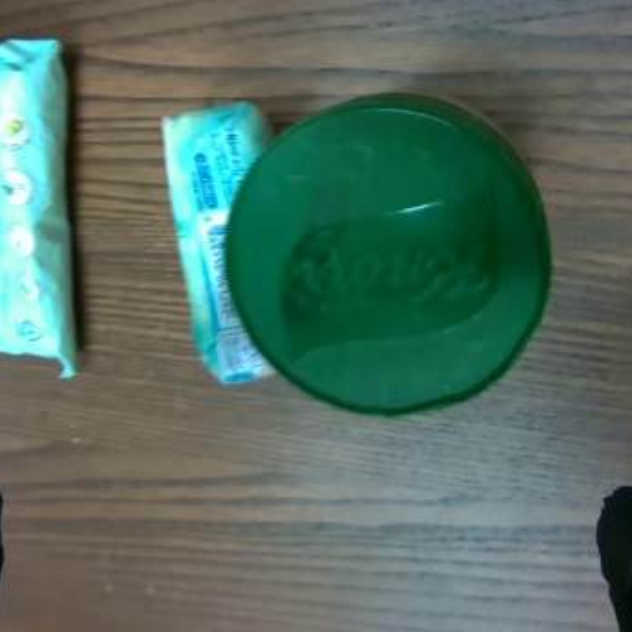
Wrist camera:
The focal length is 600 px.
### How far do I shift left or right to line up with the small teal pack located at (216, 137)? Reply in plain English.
2.6 centimeters left, roughly.

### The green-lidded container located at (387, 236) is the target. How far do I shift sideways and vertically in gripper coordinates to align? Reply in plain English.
Move the gripper 1.4 centimeters right and 3.4 centimeters up.

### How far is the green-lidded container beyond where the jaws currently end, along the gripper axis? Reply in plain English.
3.9 centimeters or so.

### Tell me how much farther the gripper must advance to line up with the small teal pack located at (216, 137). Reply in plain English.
About 8.4 centimeters, forward only.

